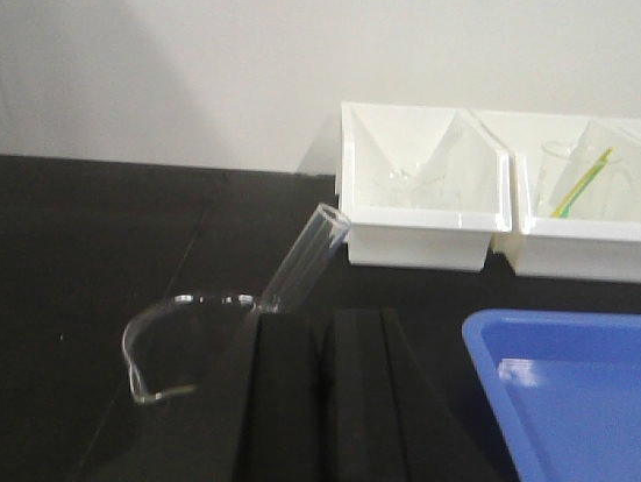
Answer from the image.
How far do you reckon the spot at pixel 311,416 is from the spot at pixel 386,284?
[A] 657 mm
[B] 294 mm
[C] 440 mm
=> C
How much distance lies between the spot at pixel 235,62 and the spot at pixel 102,15, point to point?
[A] 173 mm
[B] 339 mm
[C] 1295 mm
[D] 662 mm
=> A
Verify: the spot at pixel 235,62 has smaller depth from the camera than the spot at pixel 386,284.
[A] No
[B] Yes
=> A
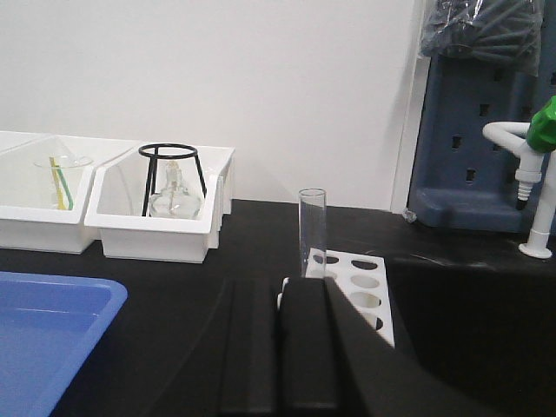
How far do you reckon the spot at pixel 387,192 is from the spot at pixel 321,100?
[A] 208 mm
[B] 420 mm
[C] 1716 mm
[D] 849 mm
=> A
How much distance lies between the spot at pixel 530,347 and the spot at pixel 76,106, point to point?
[A] 832 mm
[B] 403 mm
=> A
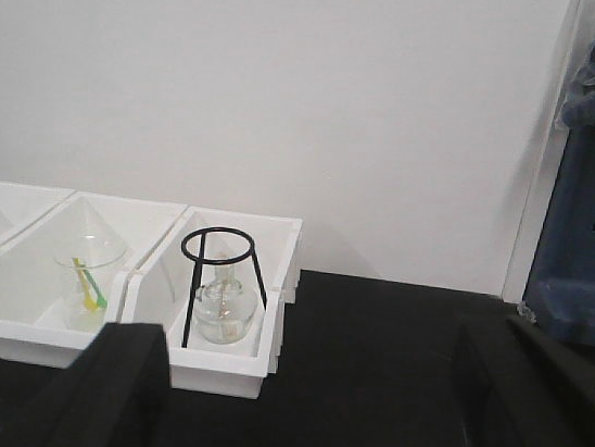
How far do you reckon the spot at pixel 179,432 is from the spot at pixel 13,338?
[A] 103 mm
[B] 193 mm
[C] 680 mm
[D] 362 mm
=> B
How much distance lies between the spot at pixel 28,121 and the spot at pixel 594,330, point to point?
[A] 361 mm
[B] 789 mm
=> B
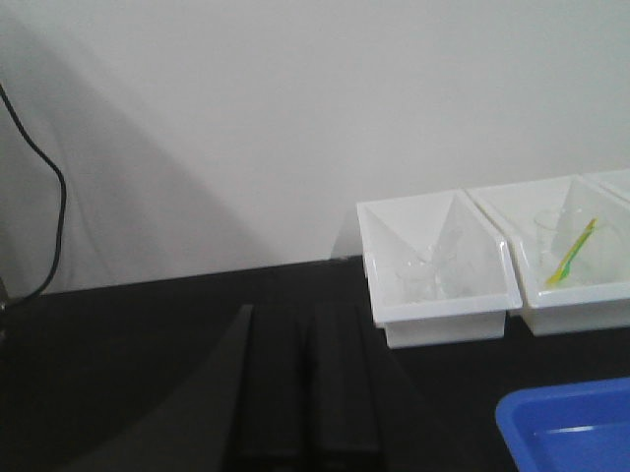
How far do you reckon the spot at pixel 521,95 is from the spot at pixel 155,81?
[A] 536 mm
[B] 271 mm
=> A
How much distance lies between the spot at pixel 595,346 and the spot at pixel 121,344, point to point?
[A] 1162 mm
[B] 572 mm
[C] 282 mm
=> B
